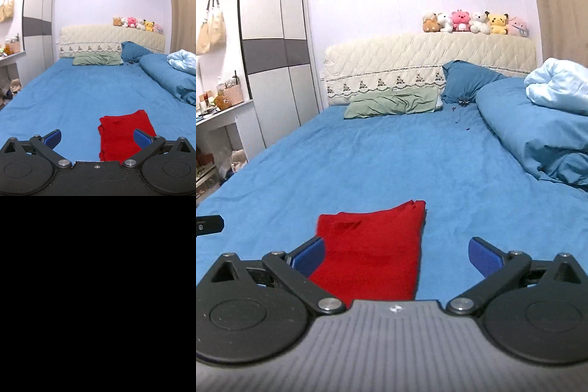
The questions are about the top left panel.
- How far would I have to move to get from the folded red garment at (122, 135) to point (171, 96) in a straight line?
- Around 545 millimeters.
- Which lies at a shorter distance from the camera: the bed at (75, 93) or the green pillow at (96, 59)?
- The bed.
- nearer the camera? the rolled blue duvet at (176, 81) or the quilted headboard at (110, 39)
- The rolled blue duvet.
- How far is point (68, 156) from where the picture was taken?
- Around 332 millimeters.
